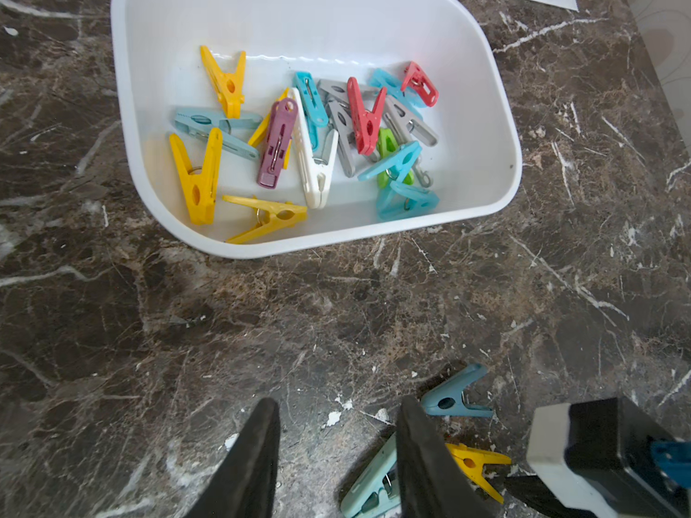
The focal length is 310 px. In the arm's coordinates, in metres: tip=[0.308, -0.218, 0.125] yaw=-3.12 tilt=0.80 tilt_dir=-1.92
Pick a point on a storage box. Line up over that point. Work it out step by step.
Storage box: pixel (281, 15)
Going straight down, the gripper lands at: (273, 372)
Error right in the image ≈ -0.014 m, ignoring height (the point only appears right of the landing spot because of the viewpoint)
Error up in the image ≈ 0.218 m
Image right, in the arm's axes = (cos(yaw), sin(yaw)) = (cos(-3.12), sin(-3.12)) = (-1.000, -0.022)
Image up, in the arm's axes = (-sin(yaw), cos(yaw)) = (0.022, -1.000)
Move = error right * image right + error up * image up = -0.014 * (-1.000, -0.022) + 0.218 * (0.022, -1.000) = (0.019, -0.218) m
Goal = tip + move = (0.308, -0.218) + (0.019, -0.218) = (0.327, -0.436) m
Distance to move = sqrt(0.019^2 + (-0.218)^2) = 0.219 m
Lined up to begin with (within 0.02 m)? 0.219 >= 0.02, so no
